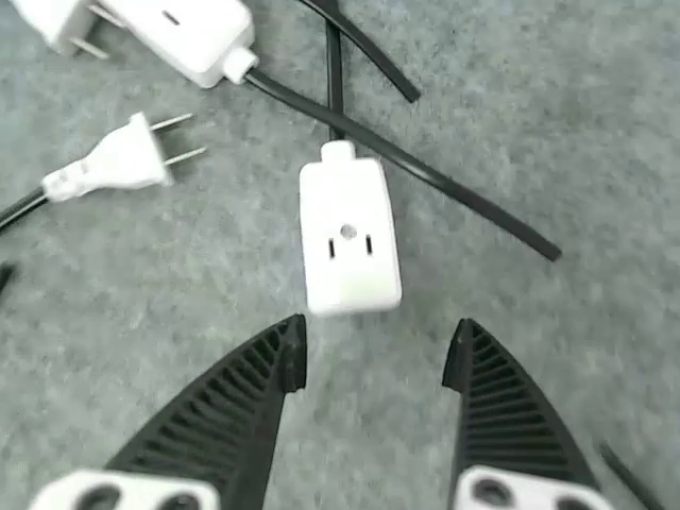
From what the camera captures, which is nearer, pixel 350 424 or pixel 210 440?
pixel 210 440

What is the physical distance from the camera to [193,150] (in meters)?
0.172

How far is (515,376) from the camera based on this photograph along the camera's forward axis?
10.3cm

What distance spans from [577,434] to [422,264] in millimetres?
85

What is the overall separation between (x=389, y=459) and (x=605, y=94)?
161mm

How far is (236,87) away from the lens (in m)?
0.175

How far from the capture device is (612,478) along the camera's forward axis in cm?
17.9

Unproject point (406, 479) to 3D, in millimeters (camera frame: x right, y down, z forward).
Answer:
(20, 81, 173)

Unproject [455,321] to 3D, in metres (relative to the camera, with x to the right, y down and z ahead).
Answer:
(0.039, 0.024, 0.177)

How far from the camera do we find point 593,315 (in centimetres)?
18.1

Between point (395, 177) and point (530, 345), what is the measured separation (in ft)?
0.263

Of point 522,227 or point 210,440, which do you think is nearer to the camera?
point 210,440

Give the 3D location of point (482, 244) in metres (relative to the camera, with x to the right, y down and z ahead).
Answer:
(0.049, -0.004, 0.179)

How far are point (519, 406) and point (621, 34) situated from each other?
0.167 metres

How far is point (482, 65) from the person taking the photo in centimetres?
18.3

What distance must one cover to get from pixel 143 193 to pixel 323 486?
0.399 ft

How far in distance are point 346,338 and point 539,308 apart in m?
0.073

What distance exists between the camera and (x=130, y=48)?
173mm

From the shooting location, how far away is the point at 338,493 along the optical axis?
0.171 metres

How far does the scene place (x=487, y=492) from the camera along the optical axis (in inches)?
2.92
